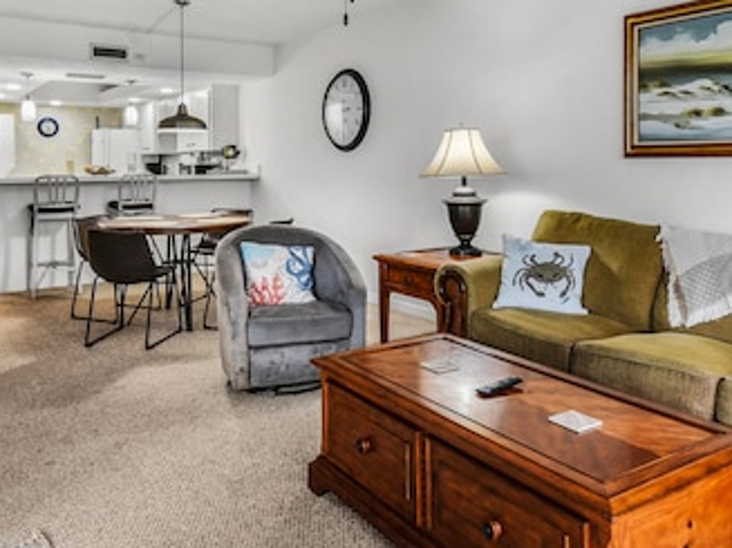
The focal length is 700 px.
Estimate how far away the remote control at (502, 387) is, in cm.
210.2
